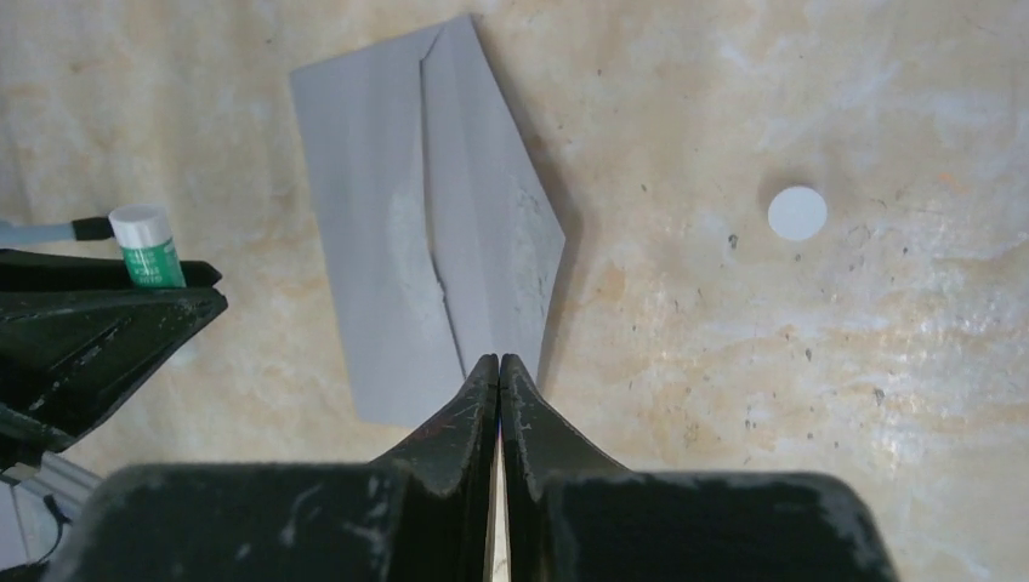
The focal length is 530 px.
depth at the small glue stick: 21.0 centimetres
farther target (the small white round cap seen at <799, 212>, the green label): the green label
